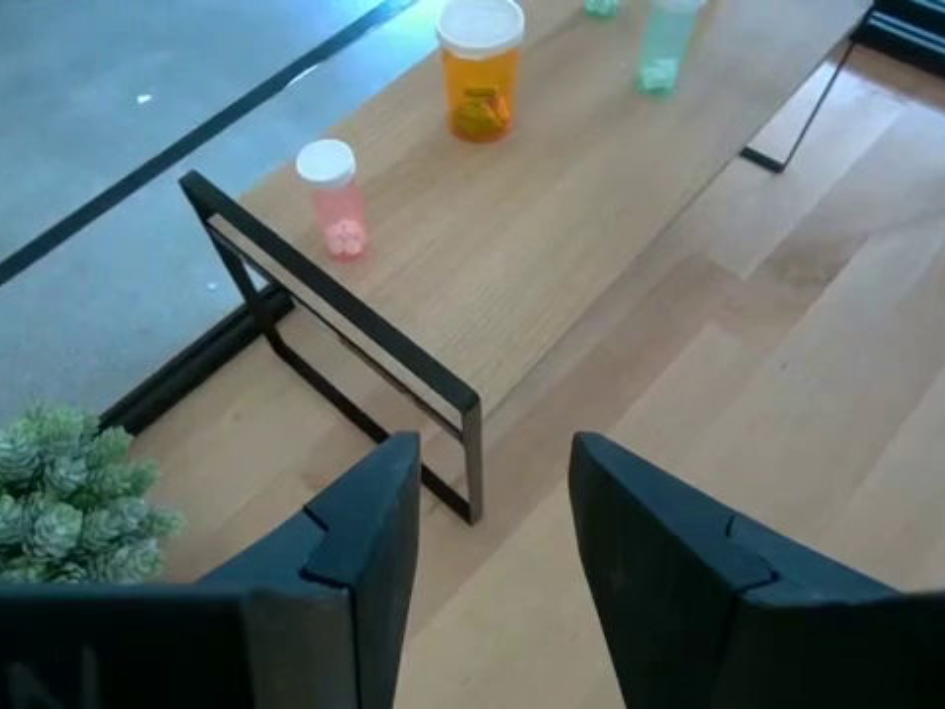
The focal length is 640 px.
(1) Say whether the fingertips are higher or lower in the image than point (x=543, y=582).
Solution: In the image, the fingertips appear higher than point (x=543, y=582).
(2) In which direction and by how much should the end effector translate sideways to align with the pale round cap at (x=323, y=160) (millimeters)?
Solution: It's 60 mm left.
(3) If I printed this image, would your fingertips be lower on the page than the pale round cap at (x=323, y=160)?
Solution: Yes.
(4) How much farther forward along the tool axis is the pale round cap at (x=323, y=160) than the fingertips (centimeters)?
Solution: 20.5 cm forward.
